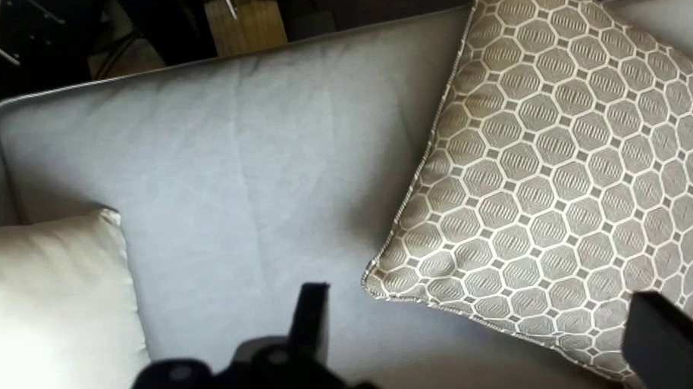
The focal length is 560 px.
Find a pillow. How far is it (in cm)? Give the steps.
Location: (572, 165)
Endpoints: (514, 337), (637, 27)
Apparent size = sqrt((637 - 514)**2 + (337 - 27)**2) = 334 px
True size ~ 42.7 cm
Distance from the camera = focal length * true size / apparent size = 560 * 42.7 / 334 = 71.6 cm
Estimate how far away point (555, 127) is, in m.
0.672
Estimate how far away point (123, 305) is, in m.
0.692
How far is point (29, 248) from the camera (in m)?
0.621
